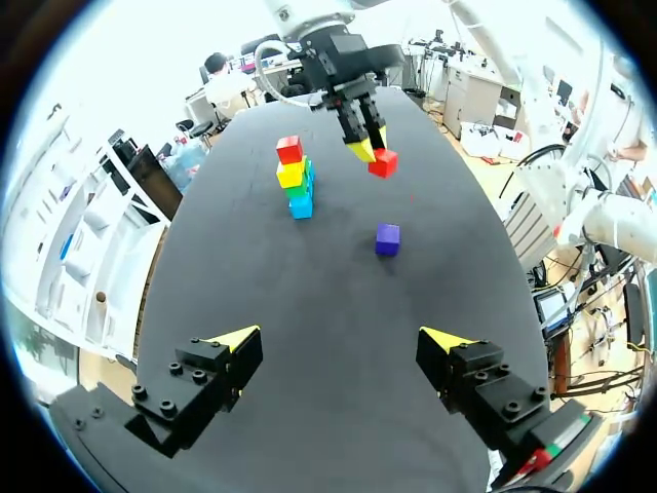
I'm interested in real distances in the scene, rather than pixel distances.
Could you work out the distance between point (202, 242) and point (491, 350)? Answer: 42.8 cm
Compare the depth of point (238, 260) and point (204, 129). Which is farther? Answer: point (204, 129)
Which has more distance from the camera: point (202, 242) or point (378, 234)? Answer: point (202, 242)
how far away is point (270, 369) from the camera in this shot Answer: 23.1 cm
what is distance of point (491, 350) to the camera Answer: 6.1 cm
